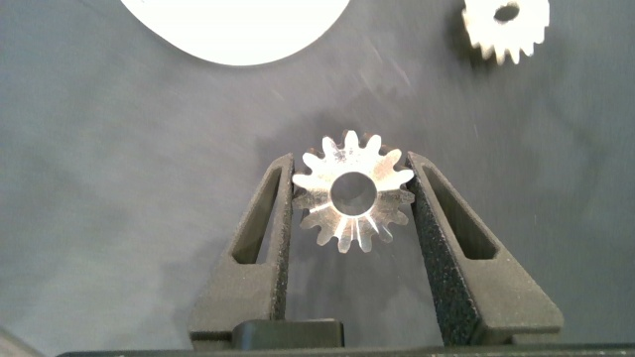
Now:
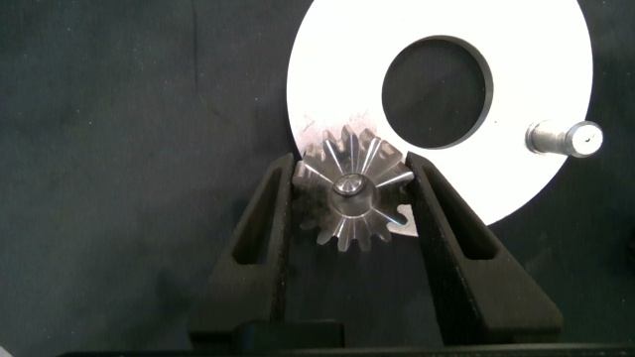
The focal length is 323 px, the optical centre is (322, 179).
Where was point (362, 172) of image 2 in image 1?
moved
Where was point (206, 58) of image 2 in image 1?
out of view
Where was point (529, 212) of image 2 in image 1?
[348, 21]
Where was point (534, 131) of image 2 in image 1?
out of view
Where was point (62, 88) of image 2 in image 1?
out of view
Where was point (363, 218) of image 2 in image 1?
moved
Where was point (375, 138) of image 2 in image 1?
moved
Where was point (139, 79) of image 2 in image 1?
out of view
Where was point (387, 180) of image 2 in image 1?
moved
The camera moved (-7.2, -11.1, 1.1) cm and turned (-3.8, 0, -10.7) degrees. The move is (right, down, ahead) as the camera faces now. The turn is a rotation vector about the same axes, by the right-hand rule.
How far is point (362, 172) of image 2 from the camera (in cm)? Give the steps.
Match in image 1: it moved, so can't triangulate
Depth by eye ≈ 10.8 cm
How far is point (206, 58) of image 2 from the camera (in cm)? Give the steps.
Match in image 1: out of view, so can't triangulate
Depth by eye ≈ 15.0 cm
